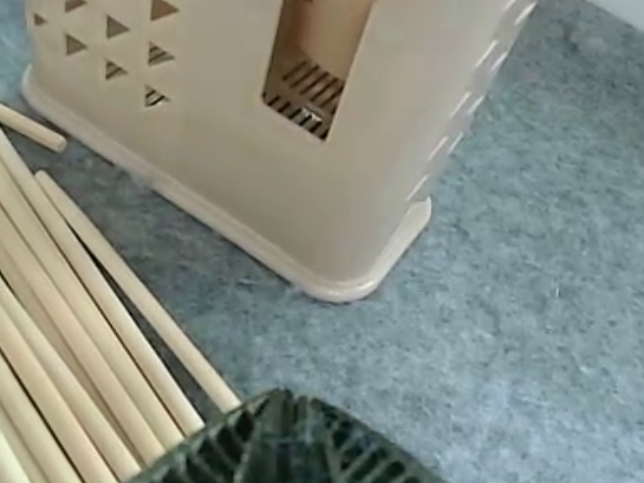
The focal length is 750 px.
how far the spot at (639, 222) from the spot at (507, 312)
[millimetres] approx. 90mm
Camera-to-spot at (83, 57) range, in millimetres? approx. 237mm
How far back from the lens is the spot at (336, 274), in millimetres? approx. 237mm
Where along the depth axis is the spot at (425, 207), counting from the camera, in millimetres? approx. 273mm
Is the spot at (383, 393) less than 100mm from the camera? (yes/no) no
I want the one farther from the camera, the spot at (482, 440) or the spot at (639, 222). the spot at (639, 222)
